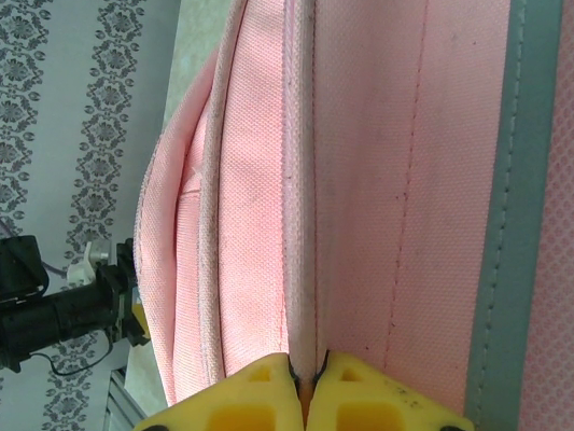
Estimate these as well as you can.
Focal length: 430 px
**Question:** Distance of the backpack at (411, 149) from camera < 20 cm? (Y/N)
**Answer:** Y

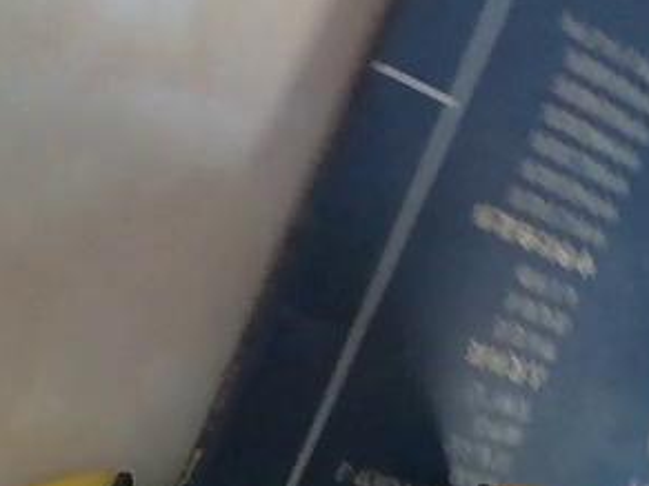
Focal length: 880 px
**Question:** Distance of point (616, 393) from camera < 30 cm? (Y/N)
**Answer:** Y

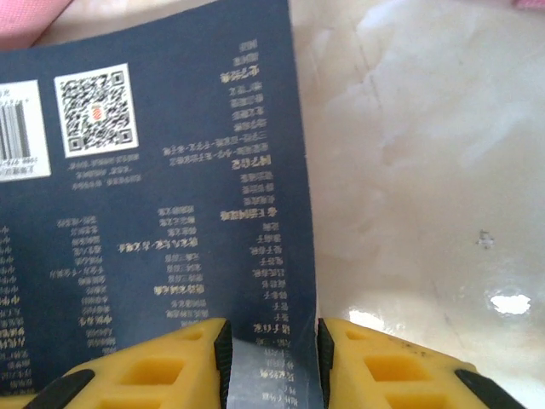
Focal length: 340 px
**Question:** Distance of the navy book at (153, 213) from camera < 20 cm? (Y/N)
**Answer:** Y

